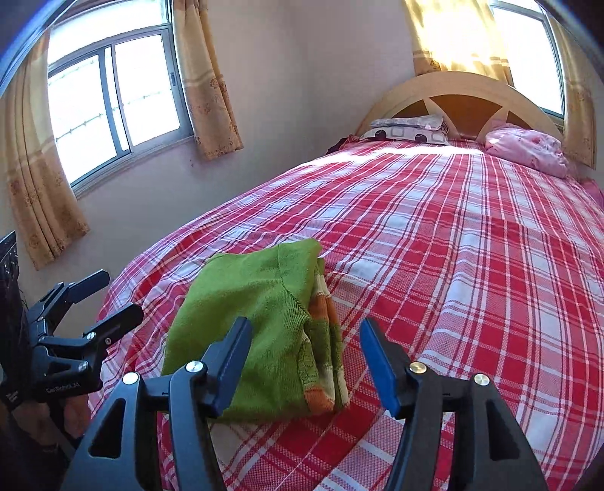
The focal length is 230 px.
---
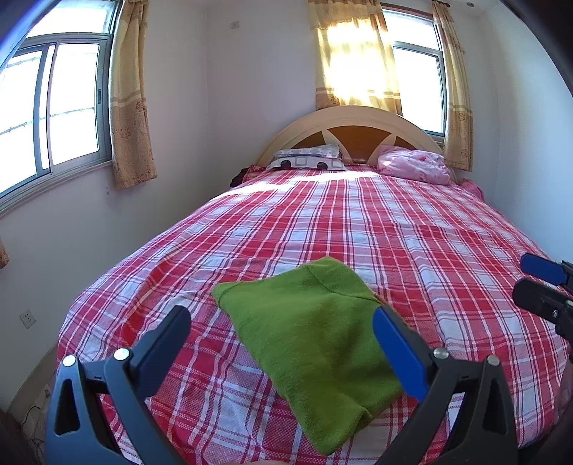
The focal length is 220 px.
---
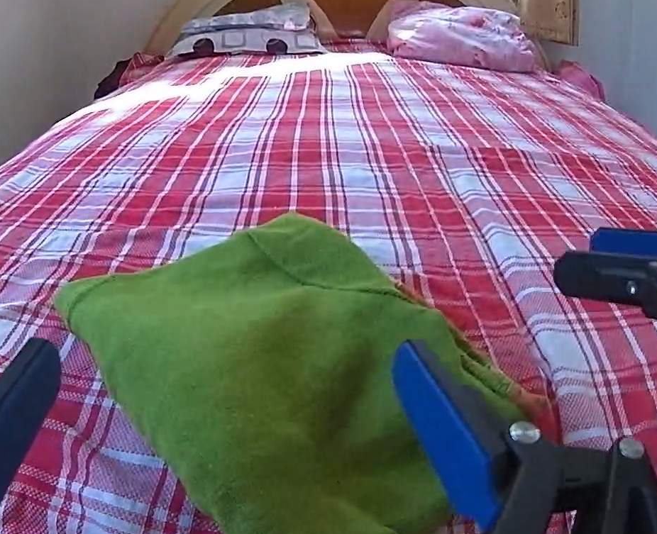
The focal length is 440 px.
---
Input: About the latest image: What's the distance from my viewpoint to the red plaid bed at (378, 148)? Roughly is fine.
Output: around 635 mm
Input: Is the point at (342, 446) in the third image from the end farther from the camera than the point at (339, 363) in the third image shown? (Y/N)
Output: N
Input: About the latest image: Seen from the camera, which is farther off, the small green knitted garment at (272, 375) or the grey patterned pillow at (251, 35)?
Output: the grey patterned pillow
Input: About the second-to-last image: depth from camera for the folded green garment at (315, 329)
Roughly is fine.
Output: around 234 mm
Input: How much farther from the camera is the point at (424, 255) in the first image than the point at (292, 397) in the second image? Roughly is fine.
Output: 191 mm
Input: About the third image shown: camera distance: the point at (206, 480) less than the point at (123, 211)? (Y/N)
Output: Y
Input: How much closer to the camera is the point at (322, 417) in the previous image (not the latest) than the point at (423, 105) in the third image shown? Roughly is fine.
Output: 722 mm
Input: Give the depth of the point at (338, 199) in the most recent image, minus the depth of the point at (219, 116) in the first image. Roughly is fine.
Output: -667 mm
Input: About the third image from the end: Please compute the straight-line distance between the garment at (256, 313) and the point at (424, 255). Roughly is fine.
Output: around 284 mm
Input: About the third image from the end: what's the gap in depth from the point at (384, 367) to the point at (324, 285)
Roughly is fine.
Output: around 204 mm
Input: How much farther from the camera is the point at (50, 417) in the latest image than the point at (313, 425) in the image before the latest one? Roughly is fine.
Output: 86 mm
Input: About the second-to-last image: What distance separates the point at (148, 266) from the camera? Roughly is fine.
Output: around 451 mm
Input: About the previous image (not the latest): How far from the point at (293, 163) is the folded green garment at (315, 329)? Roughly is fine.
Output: around 1496 mm
